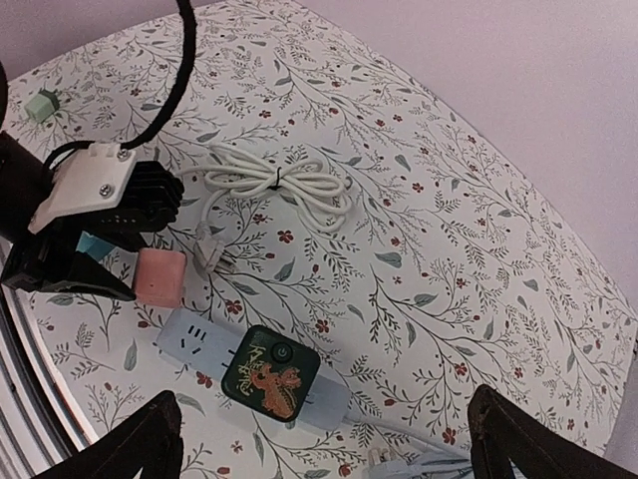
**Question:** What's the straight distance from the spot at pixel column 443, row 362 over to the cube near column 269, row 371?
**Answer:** 21 centimetres

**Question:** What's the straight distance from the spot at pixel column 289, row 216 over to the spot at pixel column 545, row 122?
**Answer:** 44 centimetres

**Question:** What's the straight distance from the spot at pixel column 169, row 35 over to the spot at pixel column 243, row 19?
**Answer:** 16 centimetres

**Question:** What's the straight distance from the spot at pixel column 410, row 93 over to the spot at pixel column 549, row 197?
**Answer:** 32 centimetres

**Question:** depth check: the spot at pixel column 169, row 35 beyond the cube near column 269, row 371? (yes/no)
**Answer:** yes

